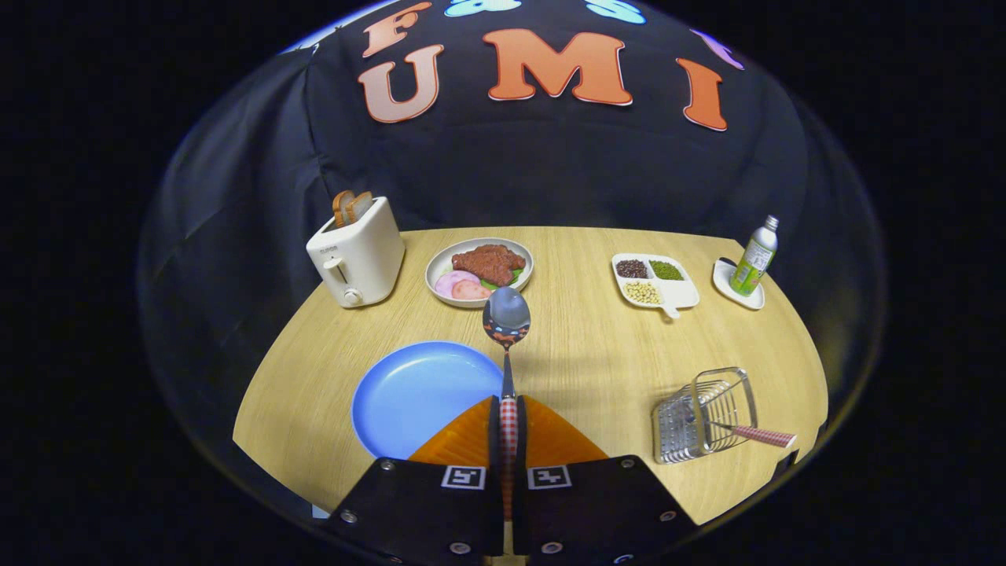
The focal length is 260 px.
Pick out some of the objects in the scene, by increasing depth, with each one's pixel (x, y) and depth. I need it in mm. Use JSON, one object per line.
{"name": "blue plate", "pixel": [416, 390], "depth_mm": 286}
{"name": "white toaster", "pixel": [359, 262], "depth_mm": 362}
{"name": "white divided dish", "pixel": [675, 295], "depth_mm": 370}
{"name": "bread slice", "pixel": [341, 201], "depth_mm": 372}
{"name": "bread slice", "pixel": [360, 204], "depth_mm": 385}
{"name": "white divided dish", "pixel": [722, 270], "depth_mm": 411}
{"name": "cooked meat", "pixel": [494, 264], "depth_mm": 456}
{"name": "round white plate", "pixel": [441, 263], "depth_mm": 499}

